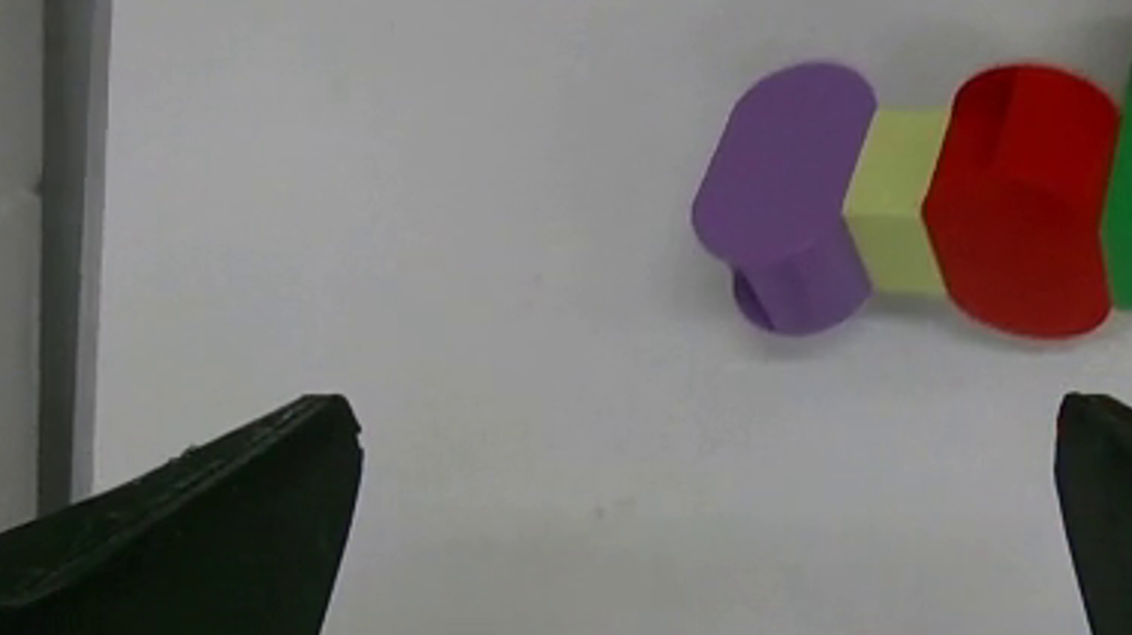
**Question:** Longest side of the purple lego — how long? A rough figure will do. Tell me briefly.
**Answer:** The longest measurement of the purple lego is around 7 cm.

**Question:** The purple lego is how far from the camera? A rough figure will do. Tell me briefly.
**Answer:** In this image, the depth of the purple lego is roughly 28 cm.

